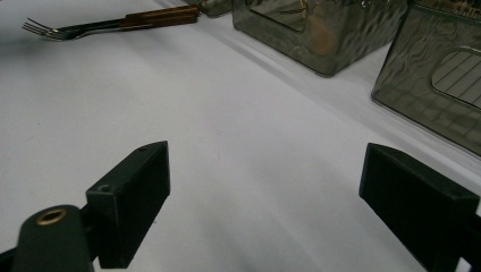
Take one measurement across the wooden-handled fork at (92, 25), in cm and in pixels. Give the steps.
Actual size ≈ 22.5 cm
Edges: (29, 31), (197, 16)
Size in the image = √((197 - 29)² + (31 - 16)²) = 169 px
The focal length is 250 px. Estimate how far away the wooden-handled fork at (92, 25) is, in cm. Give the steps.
Depth = focal length × actual size / size in the image = 250 × 22.5 / 169 = 33.3 cm
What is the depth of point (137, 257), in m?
0.131
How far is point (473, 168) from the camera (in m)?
0.160
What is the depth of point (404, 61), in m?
0.172
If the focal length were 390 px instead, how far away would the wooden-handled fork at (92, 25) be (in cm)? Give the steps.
Depth = focal length × actual size / size in the image = 390 × 22.5 / 169 = 51.9 cm
